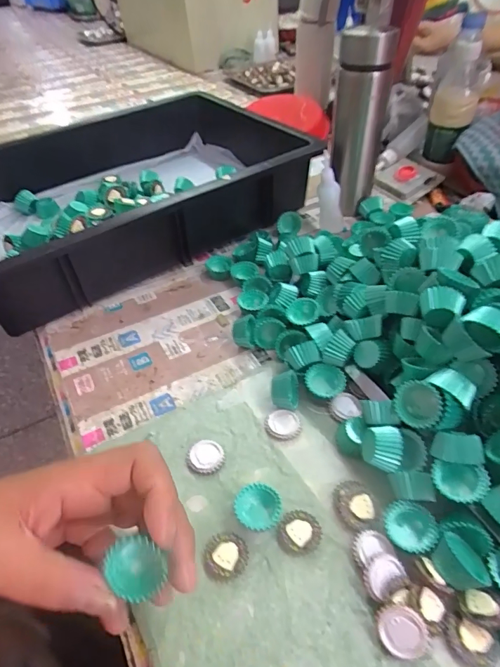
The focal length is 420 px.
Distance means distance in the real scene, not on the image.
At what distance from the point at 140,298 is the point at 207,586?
0.306 meters

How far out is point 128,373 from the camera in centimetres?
40.3

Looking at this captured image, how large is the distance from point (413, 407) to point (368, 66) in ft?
1.287

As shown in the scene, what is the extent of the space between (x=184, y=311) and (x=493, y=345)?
0.298 metres

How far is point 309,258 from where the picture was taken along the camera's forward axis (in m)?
0.444

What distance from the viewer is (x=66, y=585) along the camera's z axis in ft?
0.669

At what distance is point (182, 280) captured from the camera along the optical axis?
50.6cm

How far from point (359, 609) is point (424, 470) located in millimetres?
96

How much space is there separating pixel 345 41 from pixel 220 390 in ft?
1.347

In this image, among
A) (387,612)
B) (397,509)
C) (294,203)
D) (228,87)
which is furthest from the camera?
(228,87)

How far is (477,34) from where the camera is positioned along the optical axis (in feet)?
1.945

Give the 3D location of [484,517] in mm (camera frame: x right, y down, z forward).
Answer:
(151, 118, 273)

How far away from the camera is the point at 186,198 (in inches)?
17.86

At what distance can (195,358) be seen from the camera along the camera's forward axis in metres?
0.416

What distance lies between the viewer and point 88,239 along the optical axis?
0.397m

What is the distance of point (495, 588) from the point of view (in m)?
0.254

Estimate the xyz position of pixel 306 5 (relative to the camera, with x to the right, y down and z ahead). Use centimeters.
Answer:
(9.9, -57.4, 74.1)

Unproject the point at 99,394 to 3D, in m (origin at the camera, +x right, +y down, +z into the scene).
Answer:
(-0.138, 0.056, 0.388)

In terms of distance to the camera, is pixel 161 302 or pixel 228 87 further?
pixel 228 87

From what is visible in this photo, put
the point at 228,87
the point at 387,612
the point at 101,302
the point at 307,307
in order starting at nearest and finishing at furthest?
the point at 387,612 < the point at 307,307 < the point at 101,302 < the point at 228,87

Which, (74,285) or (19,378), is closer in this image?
(74,285)

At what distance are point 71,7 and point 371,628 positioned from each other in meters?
2.896

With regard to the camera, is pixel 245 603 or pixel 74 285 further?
pixel 74 285
